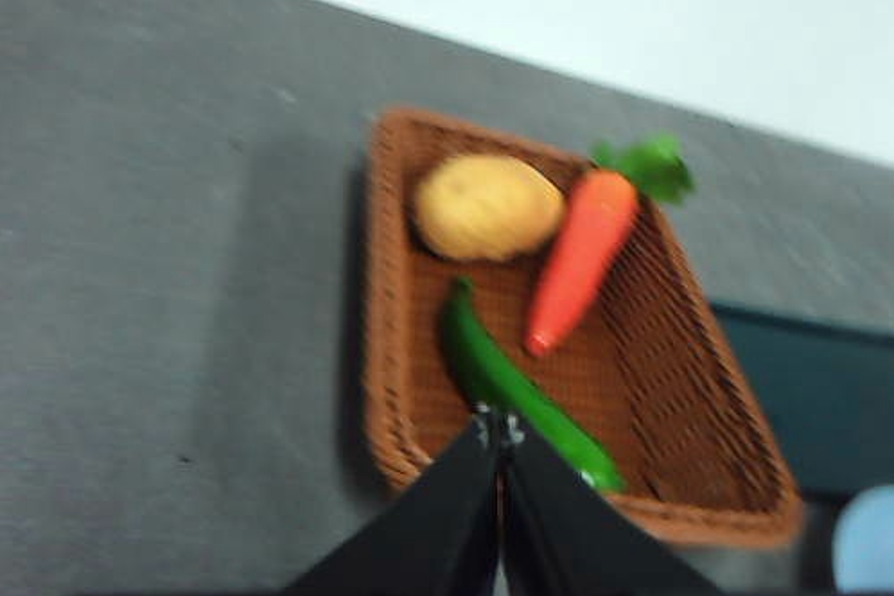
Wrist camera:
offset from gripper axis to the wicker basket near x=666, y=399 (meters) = right 0.087 and down 0.140
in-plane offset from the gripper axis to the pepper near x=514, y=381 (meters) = right 0.007 and down 0.110
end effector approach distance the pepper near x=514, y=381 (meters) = 0.224
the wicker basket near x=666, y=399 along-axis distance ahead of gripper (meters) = 0.261
